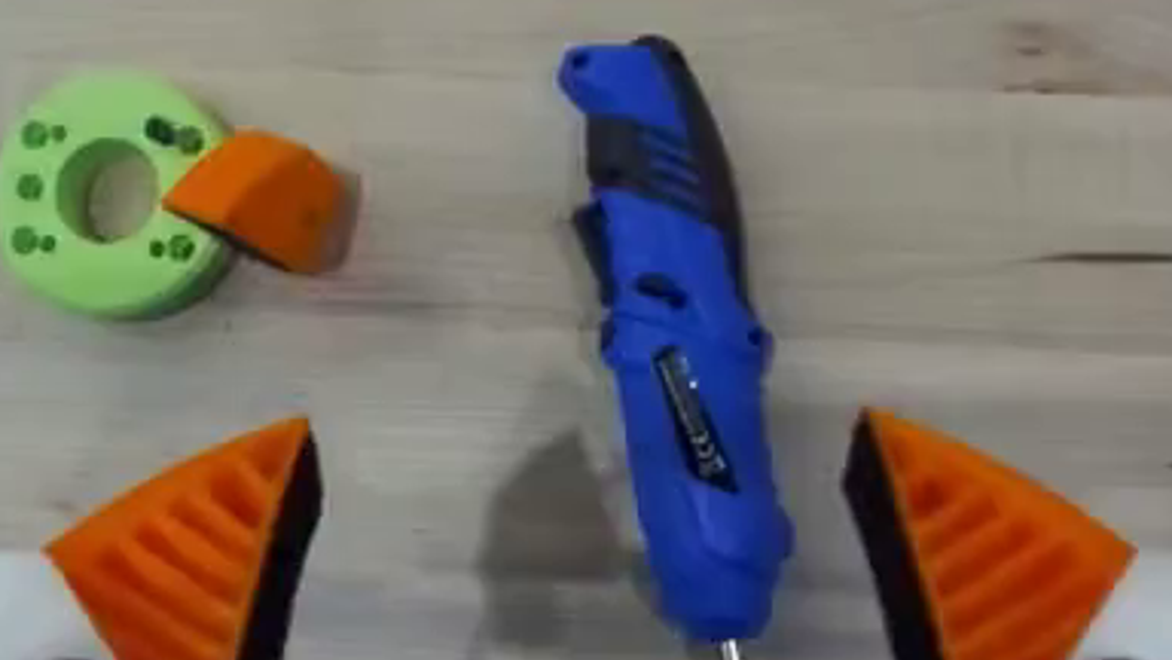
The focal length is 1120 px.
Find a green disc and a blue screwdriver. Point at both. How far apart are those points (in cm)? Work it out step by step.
Green disc: pixel (108, 114), depth ≈ 39.8 cm
Blue screwdriver: pixel (657, 221), depth ≈ 36.4 cm
Offset across the image ≈ 19.8 cm
Depth offset = 39.8 - 36.4 = 3.4 cm
Total distance = √(offset across the image² + depth offset²) = √(19.8² + 3.4²) = 20.1 cm
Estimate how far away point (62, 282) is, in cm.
39.5
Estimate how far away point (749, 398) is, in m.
0.36
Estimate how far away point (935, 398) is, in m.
0.39
